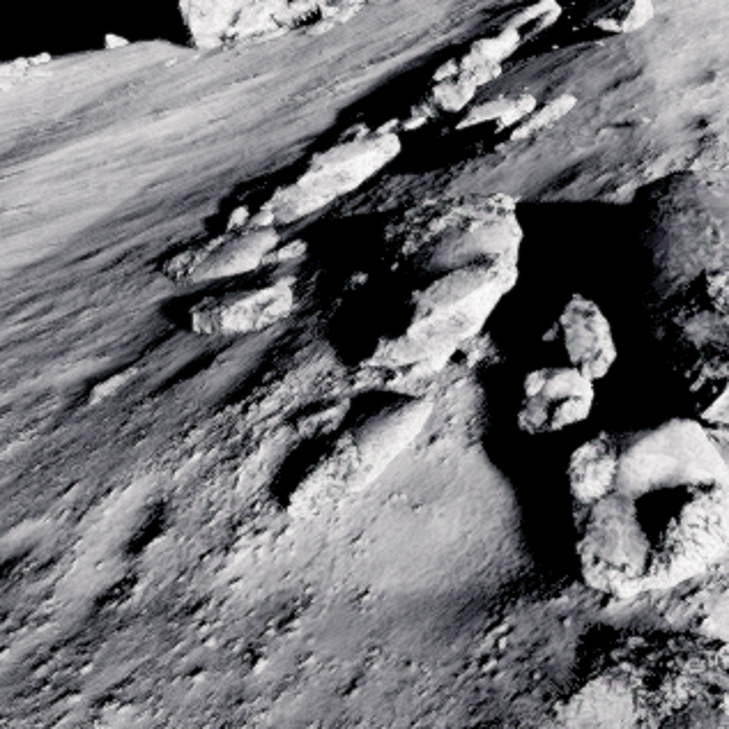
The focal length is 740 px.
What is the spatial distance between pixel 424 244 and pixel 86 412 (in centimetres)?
356

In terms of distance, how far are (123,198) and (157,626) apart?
1207cm

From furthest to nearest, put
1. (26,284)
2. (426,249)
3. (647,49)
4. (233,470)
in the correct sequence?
(26,284) > (647,49) > (426,249) > (233,470)

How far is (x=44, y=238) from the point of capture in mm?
13891

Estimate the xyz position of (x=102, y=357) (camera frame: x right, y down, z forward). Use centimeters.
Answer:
(-278, -12, 840)

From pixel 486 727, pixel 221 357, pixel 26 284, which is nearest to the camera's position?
pixel 486 727

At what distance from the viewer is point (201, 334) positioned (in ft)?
25.4

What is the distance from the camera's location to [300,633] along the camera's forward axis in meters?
4.26

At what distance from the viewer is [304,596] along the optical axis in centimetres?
449

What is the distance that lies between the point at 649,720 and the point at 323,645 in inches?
68.2

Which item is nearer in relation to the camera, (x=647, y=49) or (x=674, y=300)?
(x=674, y=300)

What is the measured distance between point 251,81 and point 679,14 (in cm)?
1438

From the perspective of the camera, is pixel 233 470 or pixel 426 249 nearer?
pixel 233 470

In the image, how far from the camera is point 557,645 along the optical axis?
360 centimetres

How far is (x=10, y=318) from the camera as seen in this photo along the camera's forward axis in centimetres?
1045

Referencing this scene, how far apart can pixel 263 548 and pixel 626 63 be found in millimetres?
7589

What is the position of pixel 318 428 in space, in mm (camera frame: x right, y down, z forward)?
(-295, 430, 5354)

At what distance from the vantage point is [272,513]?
5047 millimetres

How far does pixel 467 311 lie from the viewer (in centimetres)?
536

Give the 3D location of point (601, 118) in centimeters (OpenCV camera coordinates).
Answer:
(267, -278, 779)

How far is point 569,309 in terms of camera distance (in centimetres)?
493

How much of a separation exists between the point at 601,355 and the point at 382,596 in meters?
1.96

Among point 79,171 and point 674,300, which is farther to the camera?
point 79,171
